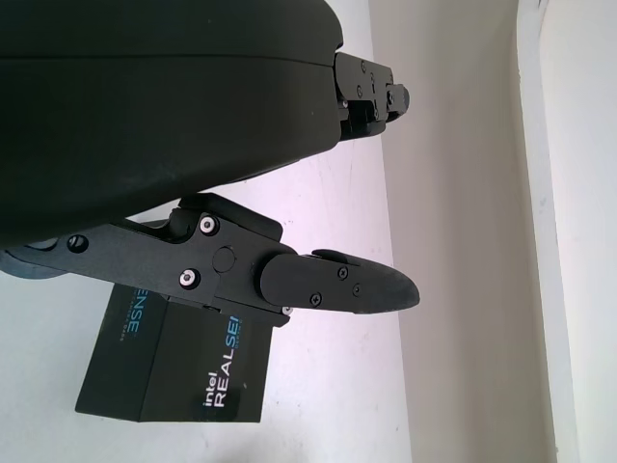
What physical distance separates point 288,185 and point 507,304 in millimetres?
353

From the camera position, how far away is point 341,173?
454mm

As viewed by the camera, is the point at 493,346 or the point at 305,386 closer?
the point at 305,386

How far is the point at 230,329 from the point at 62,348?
0.07 meters

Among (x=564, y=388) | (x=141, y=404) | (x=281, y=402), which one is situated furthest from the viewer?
(x=564, y=388)

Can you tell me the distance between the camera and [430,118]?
53.7cm

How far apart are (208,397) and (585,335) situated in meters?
0.53

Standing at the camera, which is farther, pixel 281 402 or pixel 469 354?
pixel 469 354

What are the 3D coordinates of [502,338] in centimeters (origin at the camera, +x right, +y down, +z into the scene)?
(26.6, 15.0, 51.3)

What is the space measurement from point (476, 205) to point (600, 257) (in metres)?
0.16

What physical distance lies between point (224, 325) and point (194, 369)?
2.5cm

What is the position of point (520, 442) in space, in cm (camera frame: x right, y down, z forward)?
(29.2, 29.5, 51.7)

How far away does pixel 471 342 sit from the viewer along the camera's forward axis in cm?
54.0

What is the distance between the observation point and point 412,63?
54.3 centimetres

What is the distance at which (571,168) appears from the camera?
1.592ft

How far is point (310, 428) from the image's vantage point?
14.23 inches

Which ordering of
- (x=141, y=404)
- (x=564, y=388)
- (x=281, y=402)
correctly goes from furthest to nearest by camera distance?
1. (x=564, y=388)
2. (x=281, y=402)
3. (x=141, y=404)

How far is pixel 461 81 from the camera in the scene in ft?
1.66

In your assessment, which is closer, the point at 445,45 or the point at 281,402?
the point at 281,402

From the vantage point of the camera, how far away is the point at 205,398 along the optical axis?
6.82 inches

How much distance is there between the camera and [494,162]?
49.4 centimetres

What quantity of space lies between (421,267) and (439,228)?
0.218ft

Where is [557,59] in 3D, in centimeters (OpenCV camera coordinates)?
(31.9, -21.5, 47.8)
